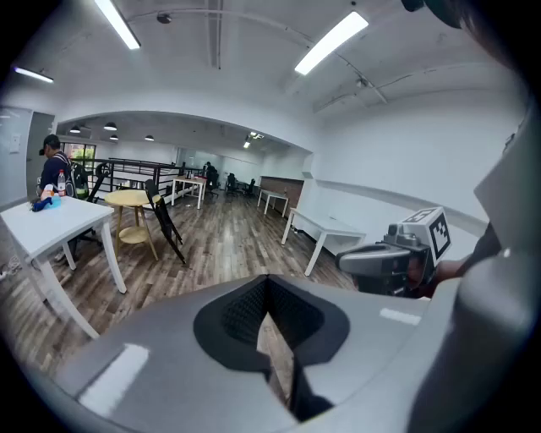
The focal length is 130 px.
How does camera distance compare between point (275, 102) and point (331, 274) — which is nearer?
point (331, 274)

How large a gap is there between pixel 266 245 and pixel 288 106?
3.200 meters

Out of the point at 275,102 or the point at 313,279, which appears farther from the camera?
the point at 275,102

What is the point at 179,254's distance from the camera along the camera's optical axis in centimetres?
121.5

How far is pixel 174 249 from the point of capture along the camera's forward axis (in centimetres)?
116.1

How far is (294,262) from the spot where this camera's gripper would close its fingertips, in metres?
2.039

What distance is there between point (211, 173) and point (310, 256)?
14.927 feet

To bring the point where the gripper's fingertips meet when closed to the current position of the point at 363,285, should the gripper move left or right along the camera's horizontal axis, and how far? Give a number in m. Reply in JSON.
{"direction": "right", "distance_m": 0.129}

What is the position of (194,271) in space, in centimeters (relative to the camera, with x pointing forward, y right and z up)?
(125.1, -81.6, -64.7)

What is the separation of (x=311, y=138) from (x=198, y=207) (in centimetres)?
344.3

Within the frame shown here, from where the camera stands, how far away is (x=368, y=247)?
0.180 meters

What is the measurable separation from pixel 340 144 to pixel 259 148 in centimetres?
444.2

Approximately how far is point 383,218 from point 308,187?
1.969m

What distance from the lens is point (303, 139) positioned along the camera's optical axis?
277.4 cm

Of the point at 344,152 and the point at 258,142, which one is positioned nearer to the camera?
the point at 344,152

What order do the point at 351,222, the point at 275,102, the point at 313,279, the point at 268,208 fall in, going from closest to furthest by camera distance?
the point at 313,279
the point at 351,222
the point at 275,102
the point at 268,208

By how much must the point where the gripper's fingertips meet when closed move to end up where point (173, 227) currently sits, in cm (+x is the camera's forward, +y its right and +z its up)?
(134.0, -123.8, -12.3)

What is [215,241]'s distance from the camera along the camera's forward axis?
196.3cm

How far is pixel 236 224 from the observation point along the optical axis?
9.473 ft

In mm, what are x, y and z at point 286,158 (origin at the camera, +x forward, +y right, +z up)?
(4915, 763, 2249)

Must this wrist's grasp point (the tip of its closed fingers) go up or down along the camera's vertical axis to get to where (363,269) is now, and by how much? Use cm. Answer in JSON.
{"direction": "down", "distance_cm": 2.2}

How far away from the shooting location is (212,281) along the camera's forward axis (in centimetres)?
120.6

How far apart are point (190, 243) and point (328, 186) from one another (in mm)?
2958

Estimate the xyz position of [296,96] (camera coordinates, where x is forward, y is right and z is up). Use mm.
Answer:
(2424, 707, 2863)

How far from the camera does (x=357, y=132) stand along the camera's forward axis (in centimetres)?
191.2

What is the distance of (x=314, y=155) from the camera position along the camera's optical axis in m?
2.913

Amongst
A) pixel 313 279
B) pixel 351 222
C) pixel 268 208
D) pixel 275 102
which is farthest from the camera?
pixel 268 208
